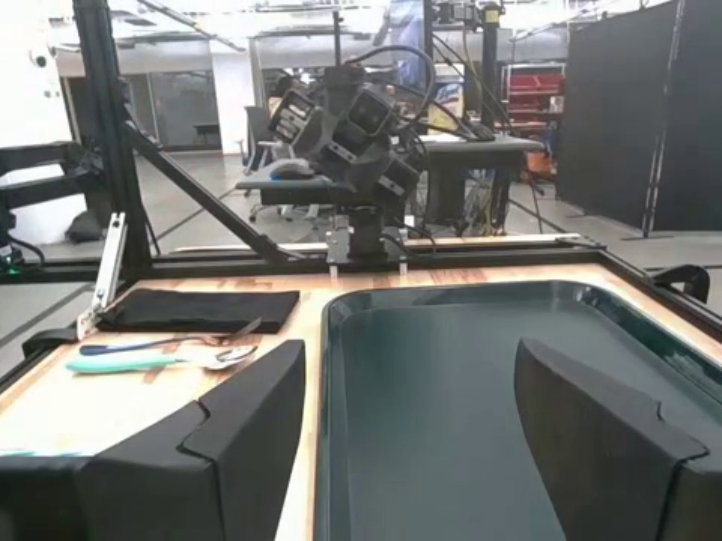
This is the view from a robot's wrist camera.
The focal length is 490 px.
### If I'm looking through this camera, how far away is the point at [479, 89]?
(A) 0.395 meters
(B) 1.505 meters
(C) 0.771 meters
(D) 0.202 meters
B

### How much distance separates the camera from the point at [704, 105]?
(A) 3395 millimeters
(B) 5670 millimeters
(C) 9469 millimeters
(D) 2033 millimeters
A

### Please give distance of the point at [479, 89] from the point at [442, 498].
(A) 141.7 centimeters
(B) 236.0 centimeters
A

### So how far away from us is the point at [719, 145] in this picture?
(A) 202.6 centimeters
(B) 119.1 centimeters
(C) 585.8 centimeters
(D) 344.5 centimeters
D

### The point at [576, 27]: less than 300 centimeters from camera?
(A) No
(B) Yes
A

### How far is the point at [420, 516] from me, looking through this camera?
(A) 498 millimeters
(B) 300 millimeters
B

